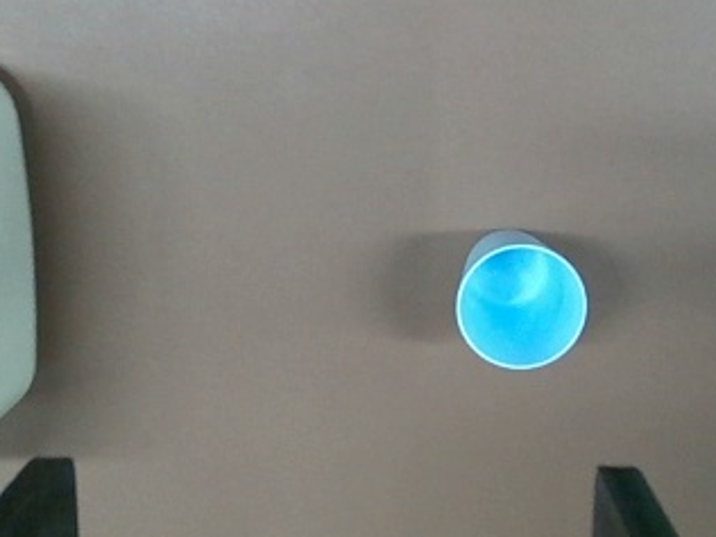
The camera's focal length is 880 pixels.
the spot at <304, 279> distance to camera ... 613 mm
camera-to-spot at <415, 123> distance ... 578 mm
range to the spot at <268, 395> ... 638 mm
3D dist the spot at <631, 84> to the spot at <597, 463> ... 269 mm
